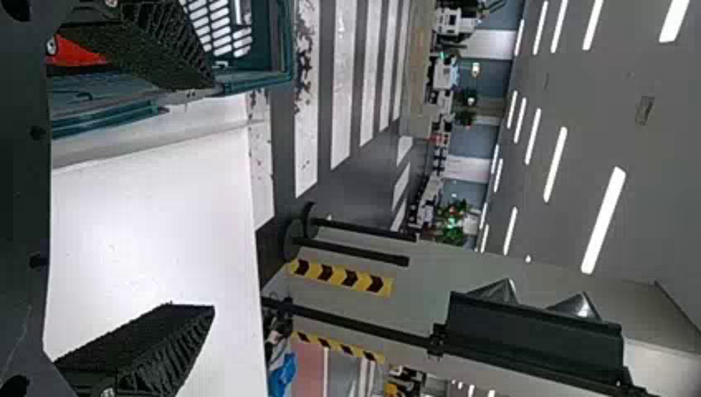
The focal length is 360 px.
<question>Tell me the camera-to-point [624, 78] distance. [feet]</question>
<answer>12.6</answer>
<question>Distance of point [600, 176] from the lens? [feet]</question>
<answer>13.2</answer>
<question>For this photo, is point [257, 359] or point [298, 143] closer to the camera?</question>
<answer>point [257, 359]</answer>
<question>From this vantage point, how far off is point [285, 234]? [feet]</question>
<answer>8.4</answer>
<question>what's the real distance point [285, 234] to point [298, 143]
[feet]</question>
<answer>2.2</answer>
